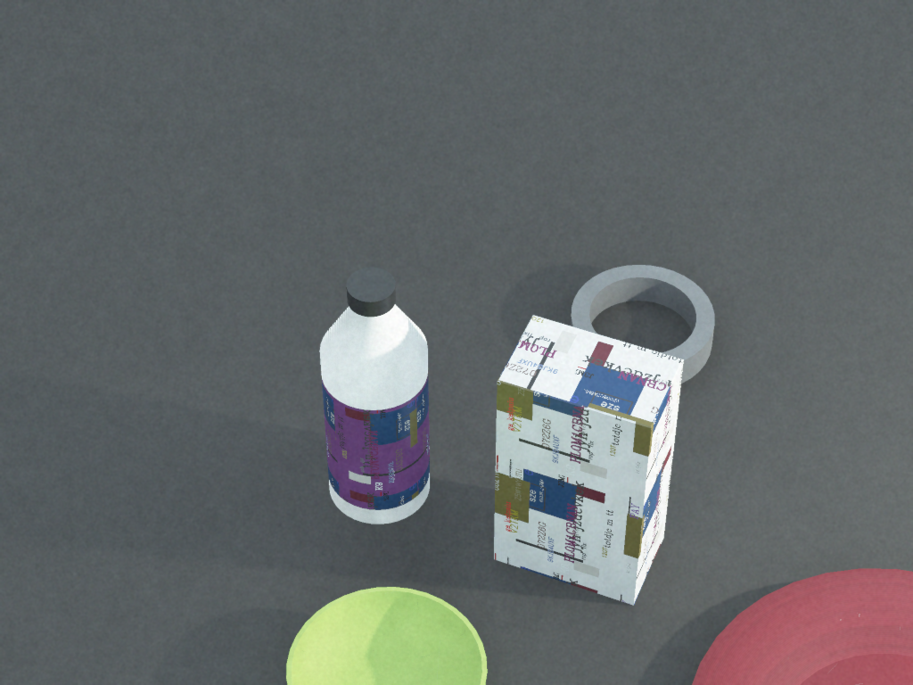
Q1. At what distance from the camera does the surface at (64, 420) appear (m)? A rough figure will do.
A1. 1.5 m.

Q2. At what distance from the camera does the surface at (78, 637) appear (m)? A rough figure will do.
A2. 1.4 m.

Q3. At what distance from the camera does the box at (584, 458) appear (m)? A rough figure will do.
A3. 1.3 m.

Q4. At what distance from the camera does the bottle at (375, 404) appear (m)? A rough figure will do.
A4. 1.3 m.

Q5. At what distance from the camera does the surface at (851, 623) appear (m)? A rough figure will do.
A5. 1.3 m.

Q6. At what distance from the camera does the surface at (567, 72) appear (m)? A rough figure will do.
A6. 1.7 m.

